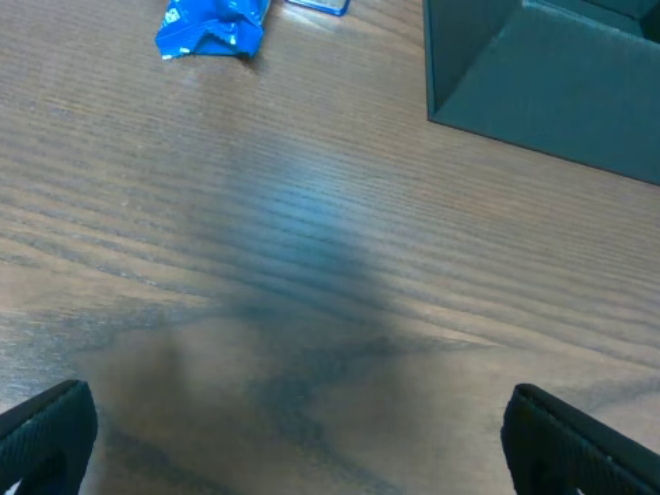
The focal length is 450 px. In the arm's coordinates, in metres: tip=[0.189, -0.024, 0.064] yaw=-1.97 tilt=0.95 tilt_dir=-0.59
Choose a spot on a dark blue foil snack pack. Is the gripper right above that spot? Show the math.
Dark blue foil snack pack: pixel (208, 26)
Going straight down, the gripper lands at: (238, 433)
Error right in the image: about -0.031 m
Error up in the image: about 0.192 m
Image right, in the arm's axes = (cos(yaw), sin(yaw)) = (cos(-1.97), sin(-1.97)) = (-0.389, -0.921)
Image up, in the arm's axes = (-sin(yaw), cos(yaw)) = (0.921, -0.389)
Move = error right * image right + error up * image up = -0.031 * (-0.389, -0.921) + 0.192 * (0.921, -0.389) = (0.189, -0.046) m
Target = tip + move = (0.189, -0.024) + (0.189, -0.046) = (0.378, -0.070) m
Distance to move = sqrt(0.189^2 + (-0.046)^2) = 0.195 m
Lined up (within 0.02 m)? 0.195 >= 0.02, so no
